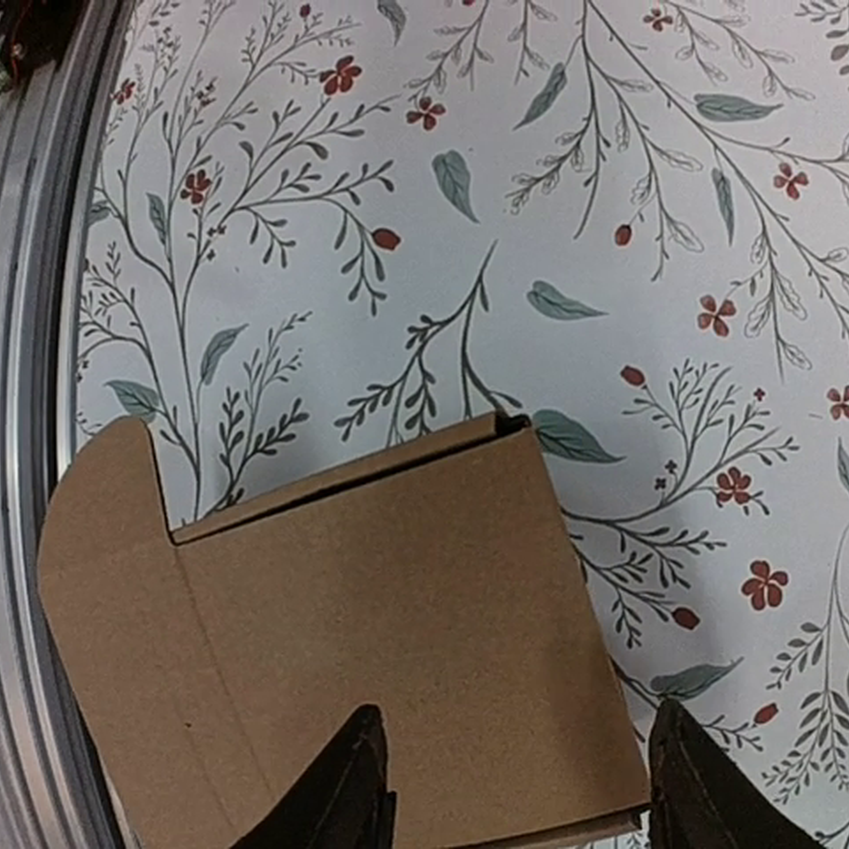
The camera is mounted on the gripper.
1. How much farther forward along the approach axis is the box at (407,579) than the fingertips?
4.8 centimeters
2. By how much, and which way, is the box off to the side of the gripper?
left: 2.5 centimeters
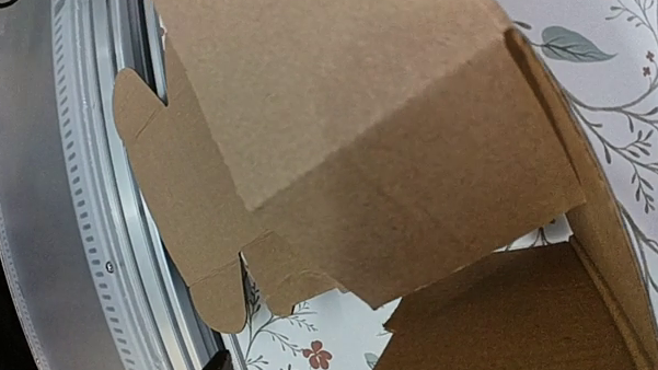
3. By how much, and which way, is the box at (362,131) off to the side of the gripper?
right: 0.8 centimeters
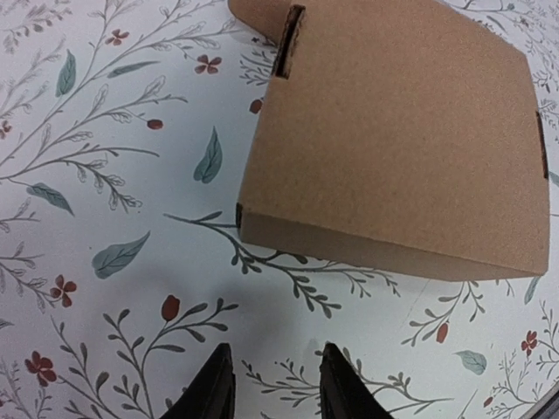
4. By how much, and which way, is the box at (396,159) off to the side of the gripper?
right: 3.1 centimeters
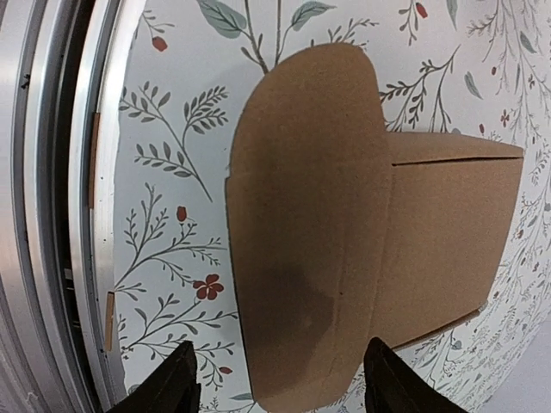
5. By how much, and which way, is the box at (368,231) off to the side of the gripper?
right: 3.2 centimeters
